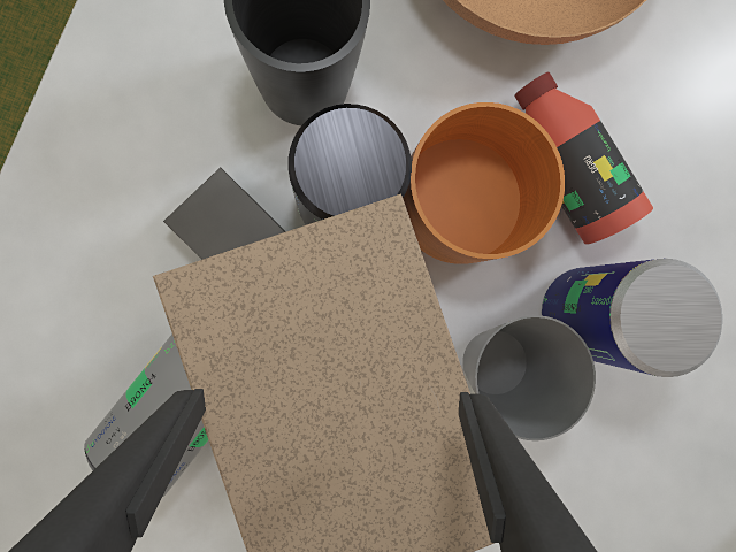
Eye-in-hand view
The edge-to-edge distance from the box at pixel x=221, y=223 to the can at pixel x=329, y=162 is 0.6 in.
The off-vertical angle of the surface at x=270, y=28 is 4°.
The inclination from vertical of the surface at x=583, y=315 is 0°.
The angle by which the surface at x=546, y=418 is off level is 80°.
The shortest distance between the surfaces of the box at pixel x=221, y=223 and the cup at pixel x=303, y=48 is 2.3 in.
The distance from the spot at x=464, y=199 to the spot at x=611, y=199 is 4.3 in.
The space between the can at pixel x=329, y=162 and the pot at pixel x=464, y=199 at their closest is 0.2 in.
